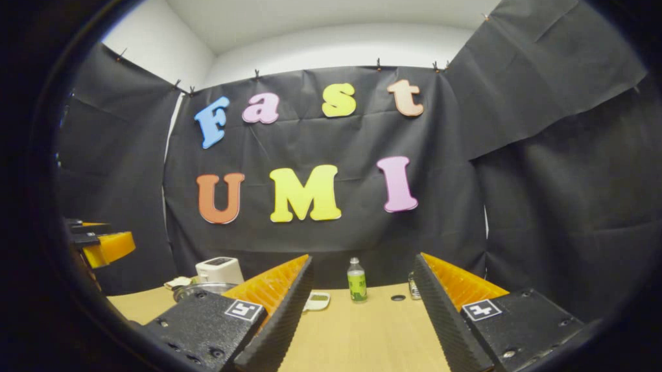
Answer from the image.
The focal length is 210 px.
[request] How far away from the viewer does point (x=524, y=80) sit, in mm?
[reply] Estimated at 433 mm.
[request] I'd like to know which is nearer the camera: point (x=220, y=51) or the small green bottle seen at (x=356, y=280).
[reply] The nearer one is the small green bottle seen at (x=356, y=280).
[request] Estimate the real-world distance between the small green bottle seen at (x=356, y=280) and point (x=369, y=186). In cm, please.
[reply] Roughly 52.7 cm.
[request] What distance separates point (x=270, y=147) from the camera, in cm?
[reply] Close to 109.9 cm.
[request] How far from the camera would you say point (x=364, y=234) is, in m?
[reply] Roughly 0.954 m.
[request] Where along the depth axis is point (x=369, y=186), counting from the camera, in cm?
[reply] Maybe 101.2 cm.
